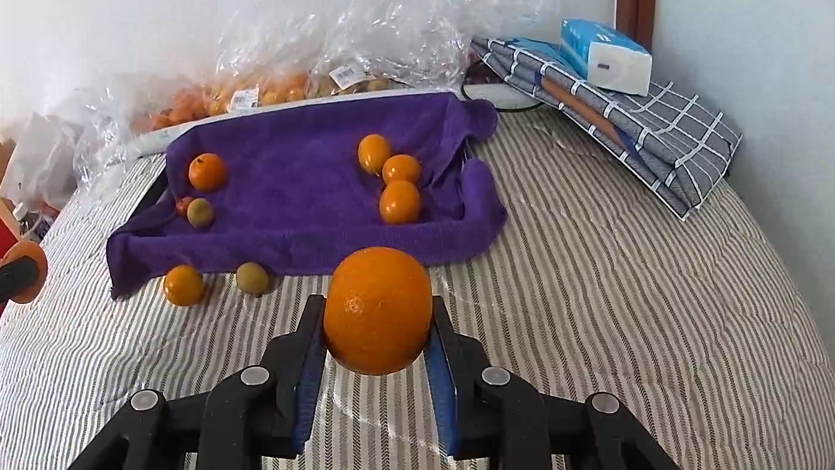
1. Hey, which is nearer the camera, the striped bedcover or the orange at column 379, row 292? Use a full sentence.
Looking at the striped bedcover and the orange at column 379, row 292, what sits nearer the lens is the orange.
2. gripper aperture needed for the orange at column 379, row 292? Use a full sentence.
The orange at column 379, row 292 measures 1.2 inches across.
